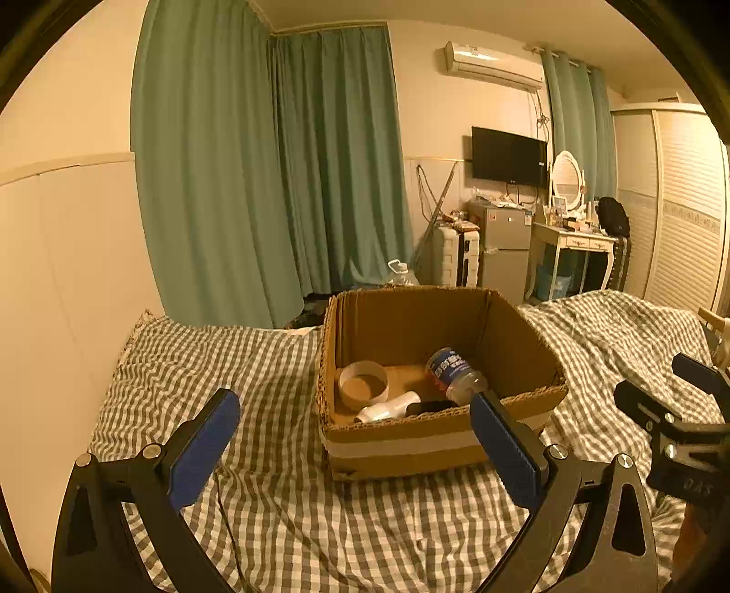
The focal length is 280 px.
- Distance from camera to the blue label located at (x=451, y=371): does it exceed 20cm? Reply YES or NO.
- YES.
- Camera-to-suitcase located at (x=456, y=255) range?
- ~180.2cm.
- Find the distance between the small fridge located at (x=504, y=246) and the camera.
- ~179.3cm.
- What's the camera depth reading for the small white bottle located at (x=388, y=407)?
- ~35.9cm.
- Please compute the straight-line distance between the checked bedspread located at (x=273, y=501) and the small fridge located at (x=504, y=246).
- ~204.9cm.
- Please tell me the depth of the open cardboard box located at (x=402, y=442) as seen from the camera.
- ~23.3cm.
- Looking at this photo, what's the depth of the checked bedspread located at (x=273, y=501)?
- ~25.9cm.
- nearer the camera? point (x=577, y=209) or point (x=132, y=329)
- Point (x=132, y=329).
